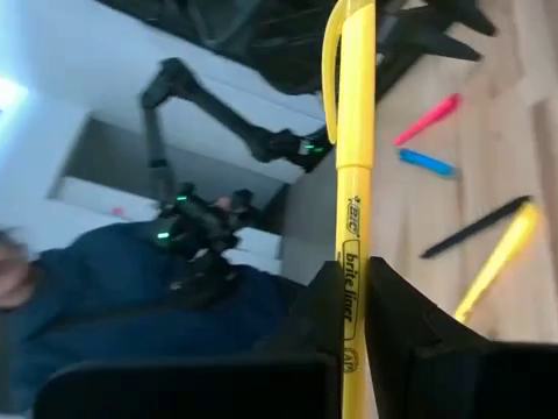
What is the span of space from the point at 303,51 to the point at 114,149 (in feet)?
11.966

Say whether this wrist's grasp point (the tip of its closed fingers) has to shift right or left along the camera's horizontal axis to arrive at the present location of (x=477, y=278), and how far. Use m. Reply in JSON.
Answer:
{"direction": "right", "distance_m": 0.164}

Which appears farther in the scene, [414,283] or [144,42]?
[144,42]

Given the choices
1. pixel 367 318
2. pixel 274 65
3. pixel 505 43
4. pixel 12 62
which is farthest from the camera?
pixel 12 62

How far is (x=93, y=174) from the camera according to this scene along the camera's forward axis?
12.174ft

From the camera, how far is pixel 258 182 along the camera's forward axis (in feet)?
13.864

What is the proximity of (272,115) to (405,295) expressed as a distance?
3.376 meters

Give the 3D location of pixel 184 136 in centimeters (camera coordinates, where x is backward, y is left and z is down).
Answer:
(-381.3, 92.6, -71.9)

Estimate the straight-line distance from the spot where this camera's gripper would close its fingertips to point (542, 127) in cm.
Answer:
32.2

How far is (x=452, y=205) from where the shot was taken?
16.06 inches

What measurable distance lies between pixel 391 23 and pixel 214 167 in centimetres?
393.3

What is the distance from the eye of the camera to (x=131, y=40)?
3.010 metres

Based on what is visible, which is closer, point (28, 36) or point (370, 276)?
point (370, 276)

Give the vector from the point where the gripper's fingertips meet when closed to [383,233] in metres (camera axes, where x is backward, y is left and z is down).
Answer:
(-0.422, -0.129, 0.016)

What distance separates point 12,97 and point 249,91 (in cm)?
217.7

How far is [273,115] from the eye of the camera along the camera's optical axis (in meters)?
3.344

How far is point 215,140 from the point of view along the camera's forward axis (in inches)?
149.40

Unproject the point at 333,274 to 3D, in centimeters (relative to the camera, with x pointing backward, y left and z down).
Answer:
(-9.1, -1.3, 1.6)

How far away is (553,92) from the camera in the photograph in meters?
0.321

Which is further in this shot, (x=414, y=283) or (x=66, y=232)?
(x=66, y=232)

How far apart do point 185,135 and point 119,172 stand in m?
0.734

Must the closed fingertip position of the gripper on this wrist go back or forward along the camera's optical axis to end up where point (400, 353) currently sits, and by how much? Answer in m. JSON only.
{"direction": "back", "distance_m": 0.046}

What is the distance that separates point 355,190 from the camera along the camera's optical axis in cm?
10.2

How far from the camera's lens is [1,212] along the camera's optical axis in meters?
3.310

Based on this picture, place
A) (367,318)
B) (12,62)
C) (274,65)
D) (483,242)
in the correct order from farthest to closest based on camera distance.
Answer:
(12,62)
(274,65)
(483,242)
(367,318)

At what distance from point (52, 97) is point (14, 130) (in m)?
0.436

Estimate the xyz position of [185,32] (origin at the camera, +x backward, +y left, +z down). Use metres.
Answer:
(-0.630, 0.152, -0.291)
